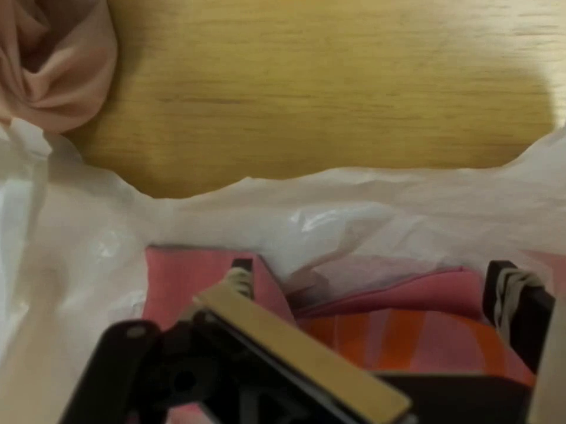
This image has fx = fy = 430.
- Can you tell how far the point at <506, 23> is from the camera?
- 0.177 metres or so.
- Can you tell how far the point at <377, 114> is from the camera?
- 0.193 metres or so.
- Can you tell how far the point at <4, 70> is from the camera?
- 0.178 metres or so.
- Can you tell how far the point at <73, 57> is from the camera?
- 0.188 metres or so.
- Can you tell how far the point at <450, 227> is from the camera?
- 0.198 metres or so.
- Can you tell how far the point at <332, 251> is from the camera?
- 0.207 metres or so.
